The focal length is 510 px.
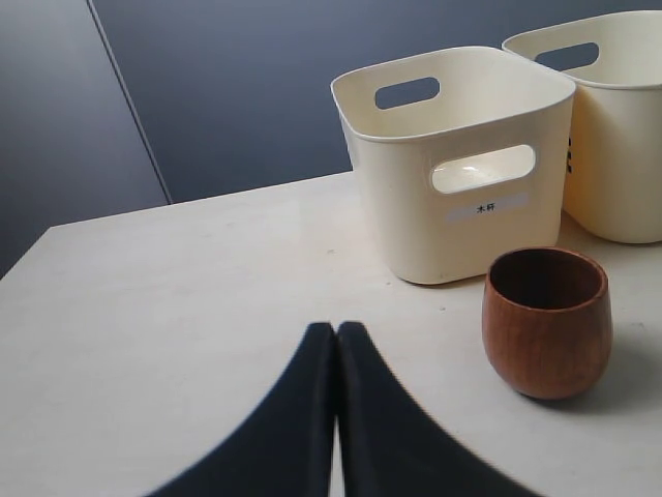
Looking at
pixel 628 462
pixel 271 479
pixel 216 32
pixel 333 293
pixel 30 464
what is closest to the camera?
pixel 271 479

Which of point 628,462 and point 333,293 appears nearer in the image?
point 628,462

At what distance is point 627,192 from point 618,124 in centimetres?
6.1

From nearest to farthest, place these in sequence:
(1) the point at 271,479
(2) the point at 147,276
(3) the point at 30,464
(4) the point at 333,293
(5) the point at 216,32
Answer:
(1) the point at 271,479, (3) the point at 30,464, (4) the point at 333,293, (2) the point at 147,276, (5) the point at 216,32

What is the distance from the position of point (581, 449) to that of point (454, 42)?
0.857 m

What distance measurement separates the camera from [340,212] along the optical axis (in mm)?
633

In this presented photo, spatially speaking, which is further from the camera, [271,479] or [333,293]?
[333,293]

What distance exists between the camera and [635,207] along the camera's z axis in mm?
452

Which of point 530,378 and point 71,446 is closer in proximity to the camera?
point 530,378

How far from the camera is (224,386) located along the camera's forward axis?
1.344 ft

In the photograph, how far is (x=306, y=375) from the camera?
0.296 ft

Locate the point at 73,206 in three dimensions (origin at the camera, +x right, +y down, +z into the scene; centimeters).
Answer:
(-55.4, -4.1, 111.5)

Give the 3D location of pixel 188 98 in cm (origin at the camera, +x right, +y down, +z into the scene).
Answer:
(-28.9, -26.0, 105.2)

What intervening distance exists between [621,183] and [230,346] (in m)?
0.371

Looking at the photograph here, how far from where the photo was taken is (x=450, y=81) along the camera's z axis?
635 millimetres

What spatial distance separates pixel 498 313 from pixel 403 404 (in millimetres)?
263

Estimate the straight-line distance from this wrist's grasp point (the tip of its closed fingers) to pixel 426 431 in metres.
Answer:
0.047

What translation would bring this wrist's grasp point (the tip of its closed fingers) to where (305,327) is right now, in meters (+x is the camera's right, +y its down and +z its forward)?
(-0.023, 0.060, 0.336)

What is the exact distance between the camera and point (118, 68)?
3.363 feet

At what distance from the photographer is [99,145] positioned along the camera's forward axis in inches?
42.22

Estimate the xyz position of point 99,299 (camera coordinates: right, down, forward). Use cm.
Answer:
(-25.2, 8.1, 56.3)

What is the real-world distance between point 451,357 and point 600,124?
240 millimetres

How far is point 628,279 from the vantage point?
0.437 m

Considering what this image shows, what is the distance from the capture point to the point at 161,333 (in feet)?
1.598

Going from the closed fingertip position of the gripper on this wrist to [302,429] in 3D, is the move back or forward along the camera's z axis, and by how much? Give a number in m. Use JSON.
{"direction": "back", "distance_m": 0.046}

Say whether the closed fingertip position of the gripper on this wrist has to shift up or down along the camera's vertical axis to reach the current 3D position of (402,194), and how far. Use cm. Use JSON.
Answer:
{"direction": "up", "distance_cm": 5.8}

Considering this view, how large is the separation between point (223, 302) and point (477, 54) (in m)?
0.406
